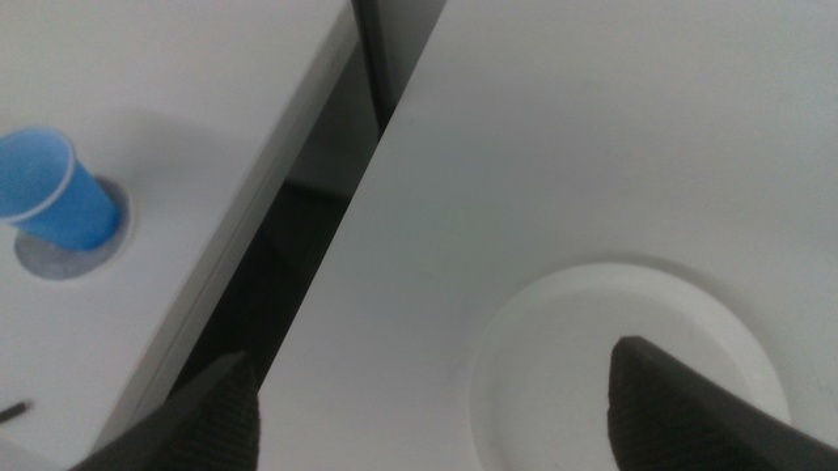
Should the hand be moved left or right to match up with the blue cup at [59, 196]? -> left
Along the line the hand is pointing, how far ahead of the fingertips does the blue cup at [59, 196] lie? -> ~26.6 cm
